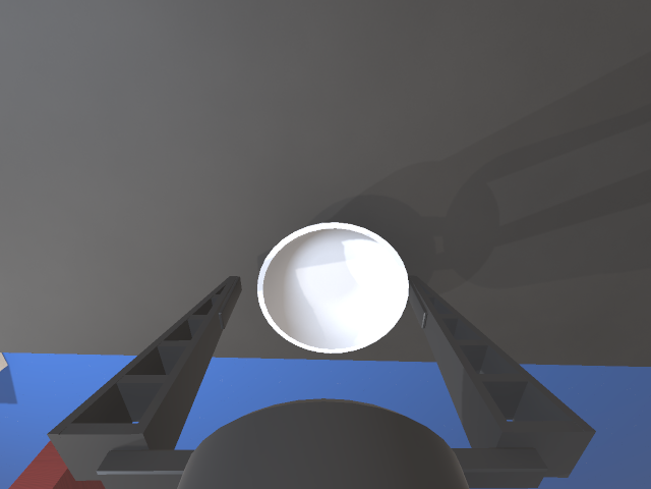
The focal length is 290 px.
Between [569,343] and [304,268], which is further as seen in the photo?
[569,343]

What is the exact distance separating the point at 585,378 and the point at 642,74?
1462 mm

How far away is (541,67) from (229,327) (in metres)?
0.23

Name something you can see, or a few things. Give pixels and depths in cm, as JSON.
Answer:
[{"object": "bowl", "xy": [333, 287], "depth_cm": 18.3}]

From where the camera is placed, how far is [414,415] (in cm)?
123.1

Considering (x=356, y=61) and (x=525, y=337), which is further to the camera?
(x=525, y=337)

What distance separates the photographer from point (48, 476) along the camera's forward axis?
982mm

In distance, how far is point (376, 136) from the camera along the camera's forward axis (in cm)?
15.3

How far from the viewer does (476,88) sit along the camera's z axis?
144 mm

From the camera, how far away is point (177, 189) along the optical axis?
16.4cm

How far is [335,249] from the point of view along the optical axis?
0.17 metres

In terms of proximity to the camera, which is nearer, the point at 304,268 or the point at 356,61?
the point at 356,61

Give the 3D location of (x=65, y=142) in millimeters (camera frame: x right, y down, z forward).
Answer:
(-137, -54, 154)

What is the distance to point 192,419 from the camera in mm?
1242

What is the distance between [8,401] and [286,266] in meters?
1.76

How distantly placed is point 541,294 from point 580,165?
82 millimetres

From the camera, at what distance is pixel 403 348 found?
0.680 feet

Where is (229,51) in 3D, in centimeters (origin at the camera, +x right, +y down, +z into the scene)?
(-4.5, -9.1, 13.8)
